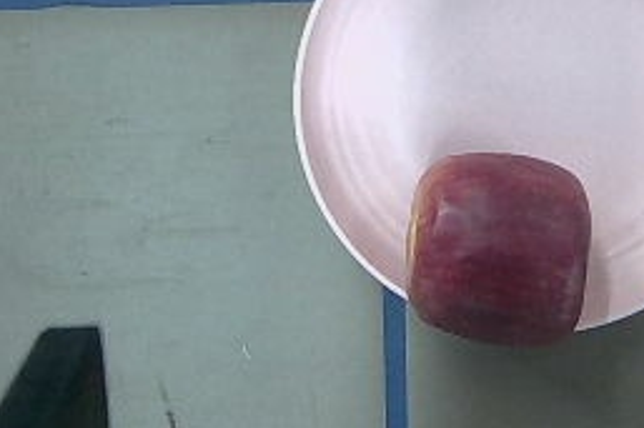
Query: Which side of the apple would you tap to send it away from the middle of the picture, right or left?
Result: left
Query: Moving the apple away from the photo's centre by pushing: which side is the pusher on, left or right?
Result: left
Query: Is the part of the plate at <542, 6> lost if only the right half of the frame is kept?
Result: no
Query: If the robot was trying to centre the plate at <542, 6>, did its aim overshoot to the right?
Result: no
